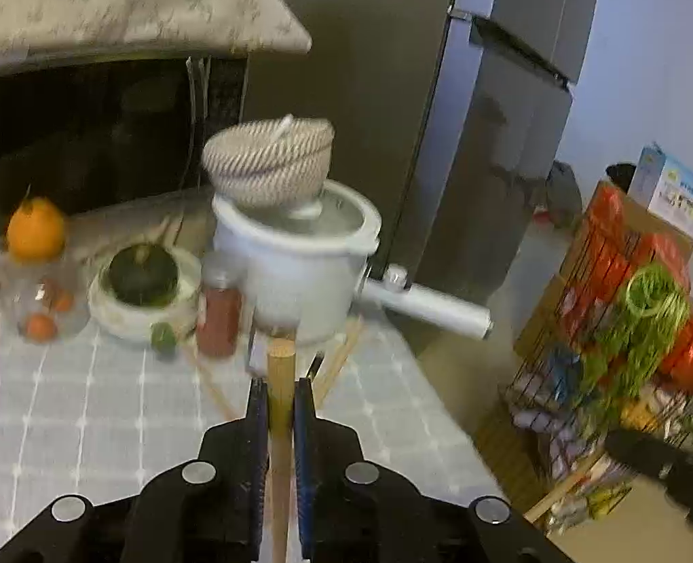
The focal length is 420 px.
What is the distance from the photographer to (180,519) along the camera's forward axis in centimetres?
5.9

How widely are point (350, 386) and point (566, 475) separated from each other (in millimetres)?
403

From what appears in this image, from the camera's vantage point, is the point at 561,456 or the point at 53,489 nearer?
the point at 53,489

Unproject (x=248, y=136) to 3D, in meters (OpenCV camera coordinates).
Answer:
(-0.127, -0.195, 0.525)

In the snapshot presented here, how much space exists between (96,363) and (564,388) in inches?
27.99

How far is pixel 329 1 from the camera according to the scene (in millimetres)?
686

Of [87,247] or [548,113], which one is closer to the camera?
[87,247]

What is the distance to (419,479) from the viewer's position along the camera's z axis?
46.8cm

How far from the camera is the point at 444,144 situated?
64.5cm

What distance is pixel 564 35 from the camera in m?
0.81

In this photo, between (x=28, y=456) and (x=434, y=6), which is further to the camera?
(x=434, y=6)

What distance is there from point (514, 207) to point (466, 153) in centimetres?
52.3

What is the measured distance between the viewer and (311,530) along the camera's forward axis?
65mm

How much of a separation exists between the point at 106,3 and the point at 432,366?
1.09 metres

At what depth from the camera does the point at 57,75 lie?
0.40 meters

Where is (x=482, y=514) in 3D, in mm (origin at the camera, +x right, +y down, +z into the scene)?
(27, 43, 68)

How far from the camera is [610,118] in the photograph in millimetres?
2163
